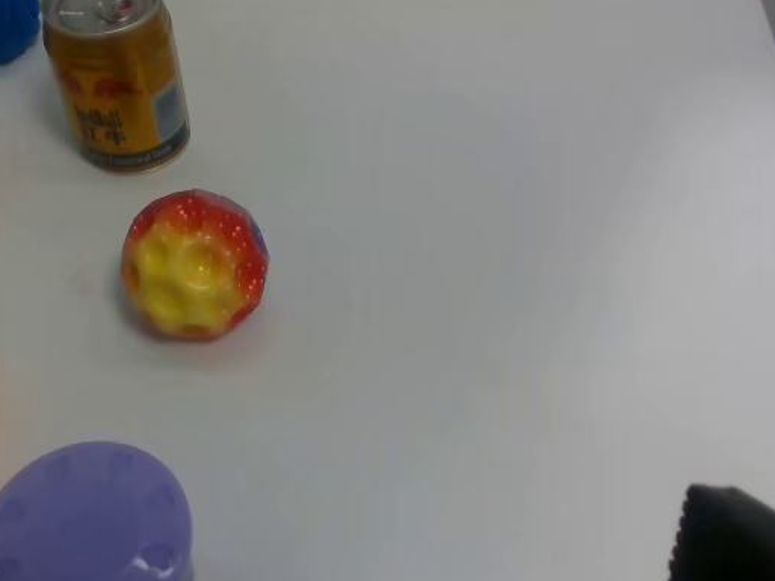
> To spot the purple jar near the beginning of an edge-to-edge sweep of the photo, should the sweep begin at the left or right edge?
Left
> To drag the purple jar away from the centre of the photo, which way should it be pulled, right or left?
Left
